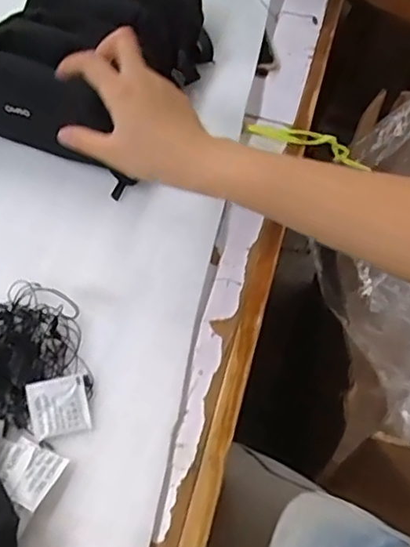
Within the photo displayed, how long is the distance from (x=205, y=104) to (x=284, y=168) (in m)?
0.242

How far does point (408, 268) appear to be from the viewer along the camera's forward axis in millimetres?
413

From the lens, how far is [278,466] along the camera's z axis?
58.6 cm

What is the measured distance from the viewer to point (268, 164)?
428 mm

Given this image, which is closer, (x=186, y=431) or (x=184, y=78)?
(x=186, y=431)

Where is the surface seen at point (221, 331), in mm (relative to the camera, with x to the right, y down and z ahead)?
(13, 46, 498)

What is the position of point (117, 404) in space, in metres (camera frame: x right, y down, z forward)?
(-0.065, 0.097, 0.455)

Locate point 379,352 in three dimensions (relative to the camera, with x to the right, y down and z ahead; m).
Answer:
(0.202, 0.090, 0.719)

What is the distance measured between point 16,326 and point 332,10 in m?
0.608

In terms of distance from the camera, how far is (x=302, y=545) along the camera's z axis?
0.462 metres

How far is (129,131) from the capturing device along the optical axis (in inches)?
17.38

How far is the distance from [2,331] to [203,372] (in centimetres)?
16.1

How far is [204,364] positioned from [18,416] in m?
0.144

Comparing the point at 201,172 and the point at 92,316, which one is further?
the point at 92,316

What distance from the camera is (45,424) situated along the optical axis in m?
0.435

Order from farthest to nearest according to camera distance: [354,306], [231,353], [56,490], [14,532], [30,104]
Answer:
[354,306] > [30,104] > [231,353] > [56,490] > [14,532]

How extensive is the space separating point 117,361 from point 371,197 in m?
0.226

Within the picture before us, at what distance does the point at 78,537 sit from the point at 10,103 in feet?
1.228

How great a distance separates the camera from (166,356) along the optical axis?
48.2cm

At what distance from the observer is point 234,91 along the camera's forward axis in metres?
0.662

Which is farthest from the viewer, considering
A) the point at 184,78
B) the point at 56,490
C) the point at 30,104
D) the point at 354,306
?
the point at 354,306

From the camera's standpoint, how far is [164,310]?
50.7 cm

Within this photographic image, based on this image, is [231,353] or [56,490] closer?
[56,490]
